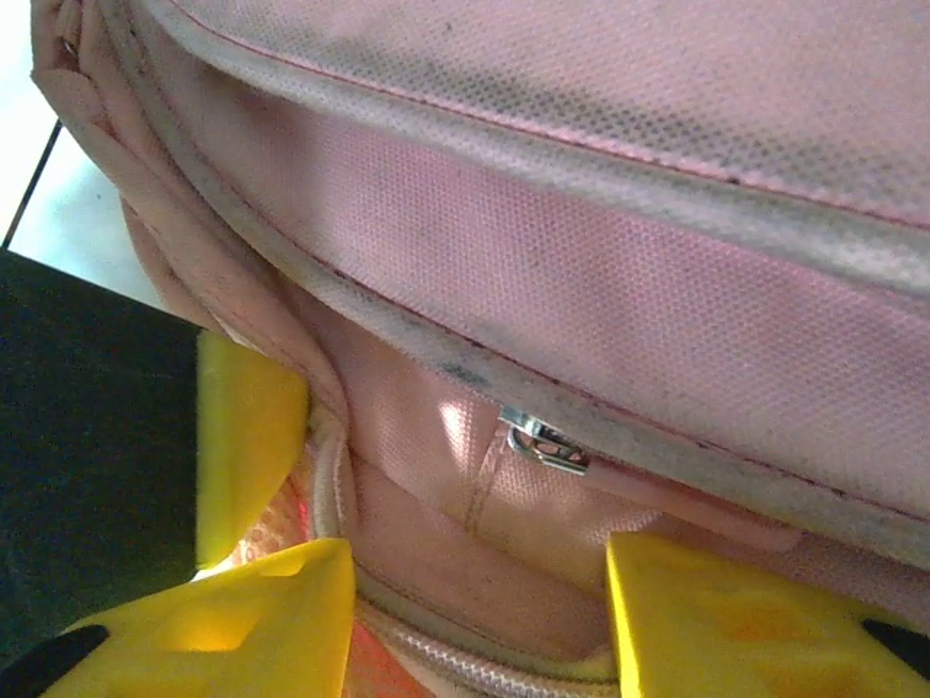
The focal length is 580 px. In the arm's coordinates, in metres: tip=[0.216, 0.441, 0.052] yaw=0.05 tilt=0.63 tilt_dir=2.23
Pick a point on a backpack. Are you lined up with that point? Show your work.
Backpack: pixel (580, 218)
Where the gripper would land, going straight down: (486, 559)
Gap right in the image: about 0.021 m
Gap up in the image: about 0.049 m
Image right, in the arm's axes = (cos(yaw), sin(yaw)) = (cos(0.05), sin(0.05)) = (0.999, 0.050)
Image up, in the arm's axes = (-sin(yaw), cos(yaw)) = (-0.050, 0.999)
Move = gap right * image right + gap up * image up = 0.021 * (0.999, 0.050) + 0.049 * (-0.050, 0.999) = (0.019, 0.050) m
Goal = tip + move = (0.216, 0.441) + (0.019, 0.050) = (0.235, 0.491) m
Length of the move = sqrt(0.019^2 + 0.050^2) = 0.053 m
Lined up (within 0.02 m)? 0.053 >= 0.02, so no
